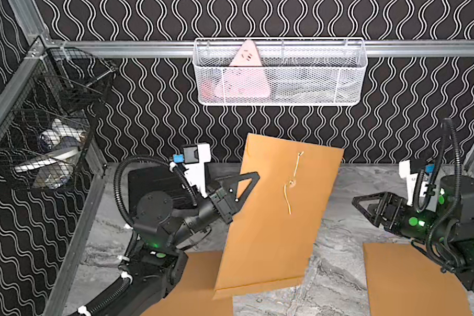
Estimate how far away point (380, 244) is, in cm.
105.2
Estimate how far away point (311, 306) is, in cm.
93.3
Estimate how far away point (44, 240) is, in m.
0.97
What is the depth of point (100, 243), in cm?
104.8
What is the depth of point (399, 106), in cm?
110.7
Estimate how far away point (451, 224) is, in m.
0.60
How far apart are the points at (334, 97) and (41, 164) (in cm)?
64.0
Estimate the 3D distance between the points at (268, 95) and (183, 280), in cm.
48.1
